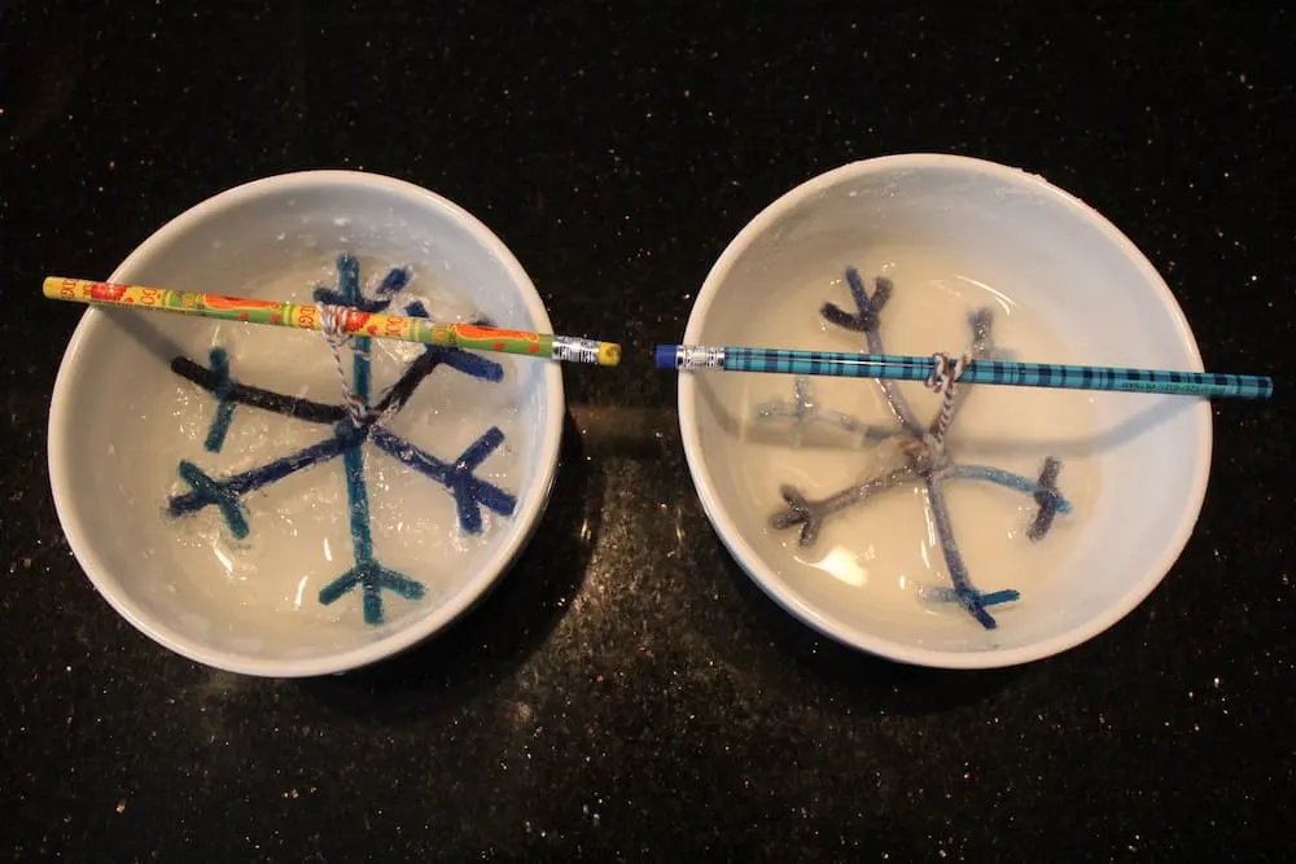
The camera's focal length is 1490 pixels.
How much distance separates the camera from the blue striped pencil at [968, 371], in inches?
Roughly 17.9 inches.
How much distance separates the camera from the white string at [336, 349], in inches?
Roughly 18.8 inches.
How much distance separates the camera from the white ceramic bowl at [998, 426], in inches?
Roughly 20.1 inches.
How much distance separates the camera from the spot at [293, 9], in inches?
Roughly 22.9 inches.
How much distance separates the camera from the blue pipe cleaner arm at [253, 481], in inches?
Roughly 19.9 inches.
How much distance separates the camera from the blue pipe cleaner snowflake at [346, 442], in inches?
Roughly 20.0 inches.
